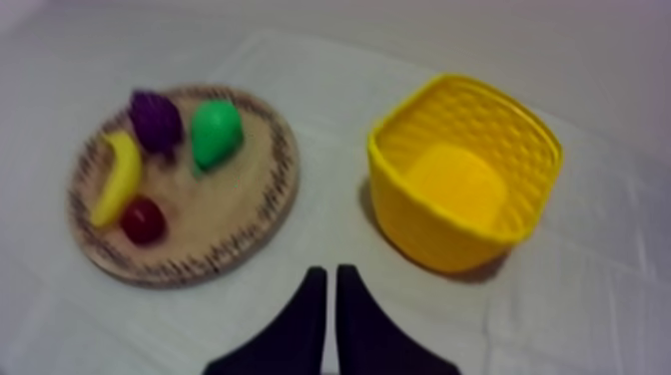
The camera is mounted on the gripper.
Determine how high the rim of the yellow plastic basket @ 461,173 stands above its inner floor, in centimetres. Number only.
10.7

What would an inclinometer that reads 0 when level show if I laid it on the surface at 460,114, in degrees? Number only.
82

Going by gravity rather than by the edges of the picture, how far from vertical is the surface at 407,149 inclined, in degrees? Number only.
20

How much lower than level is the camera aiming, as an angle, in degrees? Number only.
53

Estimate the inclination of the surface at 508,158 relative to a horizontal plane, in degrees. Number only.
76

